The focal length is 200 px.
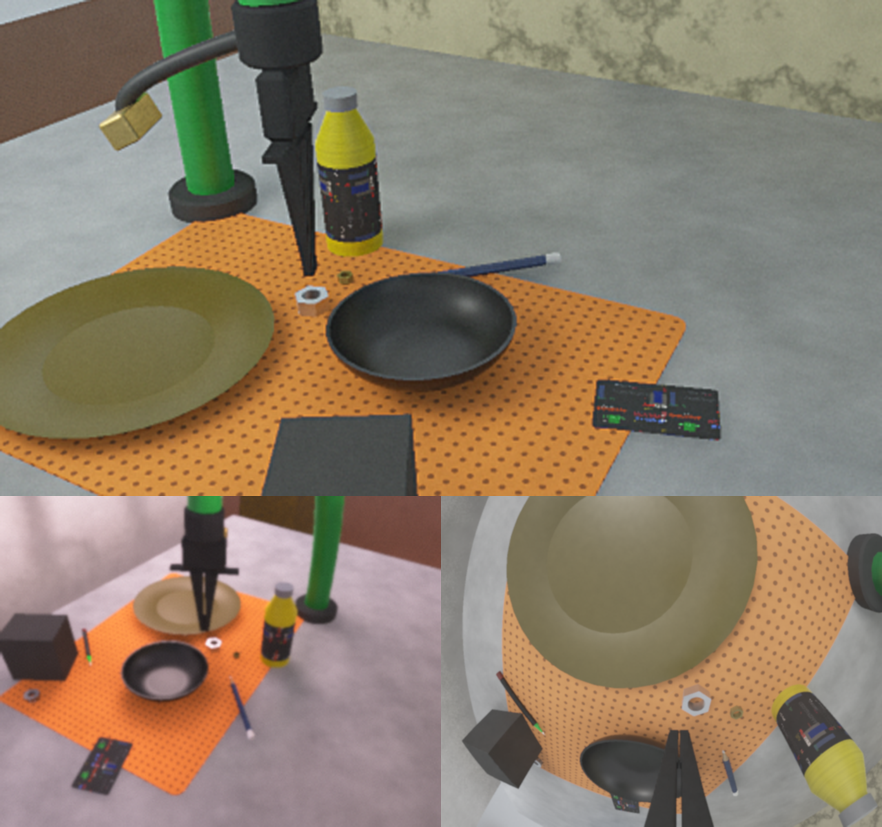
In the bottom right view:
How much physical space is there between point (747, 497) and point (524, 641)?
26.3 centimetres

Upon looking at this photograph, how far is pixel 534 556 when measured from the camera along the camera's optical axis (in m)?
0.139

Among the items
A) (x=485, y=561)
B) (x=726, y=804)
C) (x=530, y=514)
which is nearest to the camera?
(x=530, y=514)

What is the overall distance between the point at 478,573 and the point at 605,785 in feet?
1.110

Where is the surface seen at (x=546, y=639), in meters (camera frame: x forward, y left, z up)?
(0.167, 0.112, 0.021)

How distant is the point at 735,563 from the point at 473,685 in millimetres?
425

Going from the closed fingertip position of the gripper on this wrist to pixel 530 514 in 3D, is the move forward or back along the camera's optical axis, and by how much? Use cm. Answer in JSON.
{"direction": "back", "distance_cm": 3.7}

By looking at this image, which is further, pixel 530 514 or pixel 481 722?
pixel 481 722

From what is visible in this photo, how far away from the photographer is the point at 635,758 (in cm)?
23.5

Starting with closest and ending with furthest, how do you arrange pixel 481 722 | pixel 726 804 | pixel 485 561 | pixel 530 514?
pixel 530 514, pixel 485 561, pixel 481 722, pixel 726 804

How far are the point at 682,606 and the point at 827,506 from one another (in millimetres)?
187

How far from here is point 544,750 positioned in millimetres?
265

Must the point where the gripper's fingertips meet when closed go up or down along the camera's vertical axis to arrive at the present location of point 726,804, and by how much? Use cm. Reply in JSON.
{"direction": "down", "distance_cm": 22.5}

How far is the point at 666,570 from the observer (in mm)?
142

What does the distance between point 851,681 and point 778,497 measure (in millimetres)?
235

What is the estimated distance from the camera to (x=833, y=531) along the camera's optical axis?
0.106 meters

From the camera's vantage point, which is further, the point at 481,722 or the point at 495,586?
the point at 481,722

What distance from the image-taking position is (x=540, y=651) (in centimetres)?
17.1

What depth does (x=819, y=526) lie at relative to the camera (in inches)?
4.27

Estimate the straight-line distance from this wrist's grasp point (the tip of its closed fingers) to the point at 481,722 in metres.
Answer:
0.317

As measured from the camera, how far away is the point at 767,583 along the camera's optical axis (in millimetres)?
140

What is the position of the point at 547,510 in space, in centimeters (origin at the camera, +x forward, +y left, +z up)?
(11.8, 10.7, 13.4)

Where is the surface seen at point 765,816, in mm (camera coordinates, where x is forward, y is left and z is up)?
(335, -252, -400)

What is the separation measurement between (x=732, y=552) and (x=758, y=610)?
5.5 cm

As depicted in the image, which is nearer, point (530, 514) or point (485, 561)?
point (530, 514)

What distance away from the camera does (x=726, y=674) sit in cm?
17.8

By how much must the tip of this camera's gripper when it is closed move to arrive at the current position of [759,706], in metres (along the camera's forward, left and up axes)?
(0.036, -0.092, 0.010)
